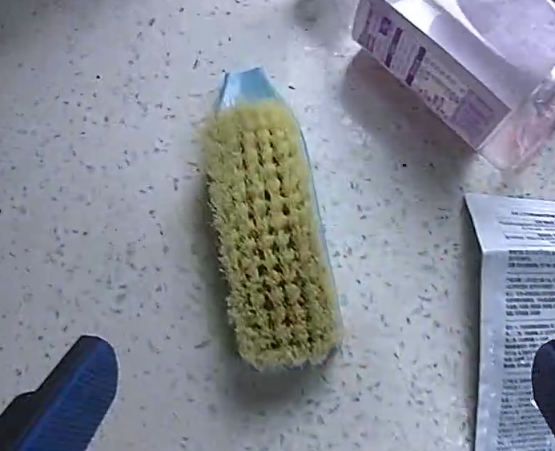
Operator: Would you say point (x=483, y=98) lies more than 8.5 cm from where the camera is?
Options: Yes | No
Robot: Yes
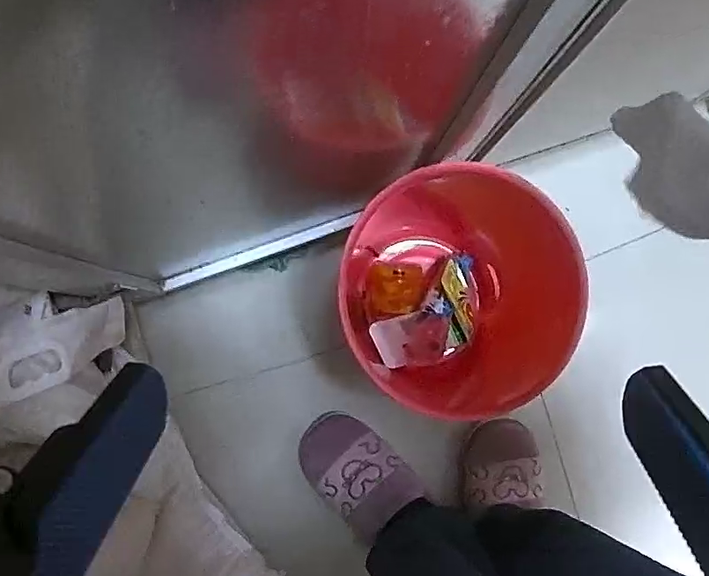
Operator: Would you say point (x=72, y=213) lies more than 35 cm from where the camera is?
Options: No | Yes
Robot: No
